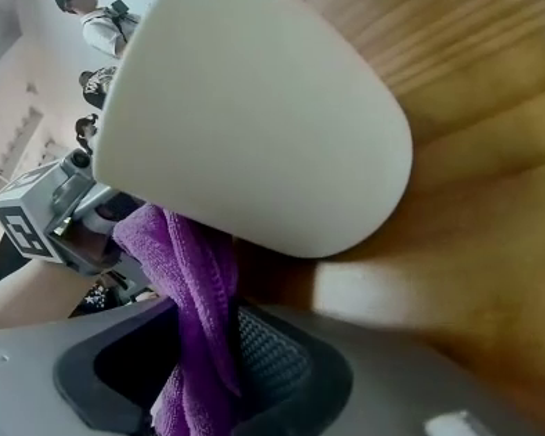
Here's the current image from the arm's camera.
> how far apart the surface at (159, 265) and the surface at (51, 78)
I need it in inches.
About 144.3 in.
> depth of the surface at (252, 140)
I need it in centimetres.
The depth is 5.0 cm.
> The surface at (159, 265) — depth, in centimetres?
Depth: 9.3 cm.
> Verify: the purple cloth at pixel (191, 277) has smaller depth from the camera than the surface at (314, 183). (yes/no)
No.
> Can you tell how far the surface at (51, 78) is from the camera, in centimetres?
Around 140.1 cm.
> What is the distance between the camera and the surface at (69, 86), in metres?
About 1.593 m.
